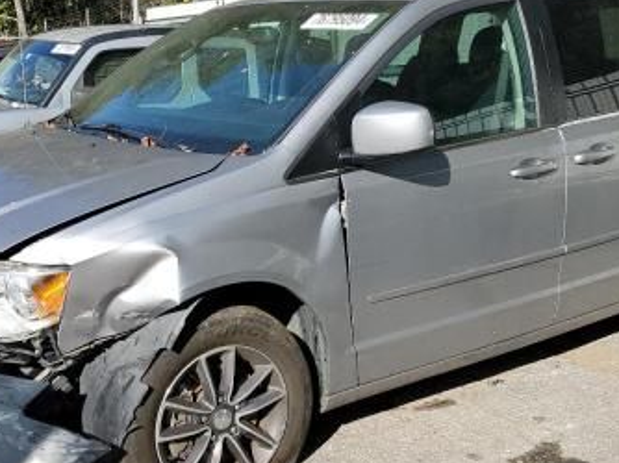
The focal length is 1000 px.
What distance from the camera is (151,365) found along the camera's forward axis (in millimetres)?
3299

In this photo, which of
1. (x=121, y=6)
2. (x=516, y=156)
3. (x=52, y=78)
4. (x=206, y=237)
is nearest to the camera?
(x=206, y=237)

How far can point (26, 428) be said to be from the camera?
3002 mm

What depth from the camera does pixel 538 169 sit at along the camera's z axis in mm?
4258

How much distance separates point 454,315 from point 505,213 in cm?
47

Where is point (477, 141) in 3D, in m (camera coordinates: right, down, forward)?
(0.69, -0.37, 4.13)

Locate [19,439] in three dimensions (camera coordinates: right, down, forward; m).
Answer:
(-0.87, 0.62, 2.98)

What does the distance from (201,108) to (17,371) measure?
4.54 ft

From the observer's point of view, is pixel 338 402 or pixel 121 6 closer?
pixel 338 402

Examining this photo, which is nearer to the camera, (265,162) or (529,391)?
(265,162)

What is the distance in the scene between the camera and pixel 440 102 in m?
4.07

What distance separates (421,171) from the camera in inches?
154

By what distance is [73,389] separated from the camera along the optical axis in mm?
3251

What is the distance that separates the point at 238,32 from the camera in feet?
14.7

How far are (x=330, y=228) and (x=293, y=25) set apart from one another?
1056 millimetres

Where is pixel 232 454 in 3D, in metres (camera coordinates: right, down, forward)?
(-0.28, 0.80, 3.60)

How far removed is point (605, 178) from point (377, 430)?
153 centimetres

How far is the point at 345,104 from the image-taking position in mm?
3773

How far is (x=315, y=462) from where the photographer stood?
3959mm

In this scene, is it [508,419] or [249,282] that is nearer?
[249,282]

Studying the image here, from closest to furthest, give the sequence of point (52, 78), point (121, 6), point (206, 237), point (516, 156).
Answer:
1. point (206, 237)
2. point (516, 156)
3. point (52, 78)
4. point (121, 6)

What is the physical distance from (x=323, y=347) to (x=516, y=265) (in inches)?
39.8

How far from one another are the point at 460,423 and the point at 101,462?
1729 mm
